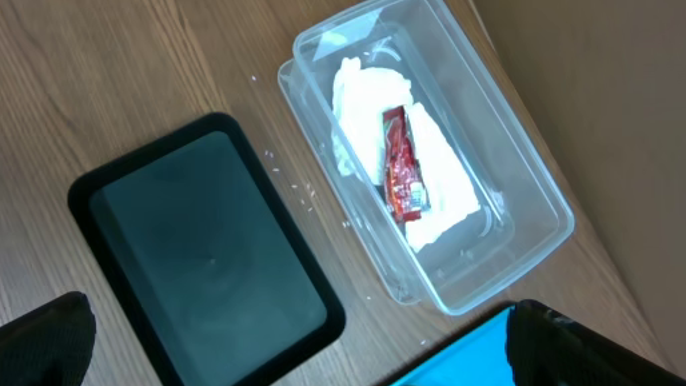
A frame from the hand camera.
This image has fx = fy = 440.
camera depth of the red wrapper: 20in
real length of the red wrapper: 5in
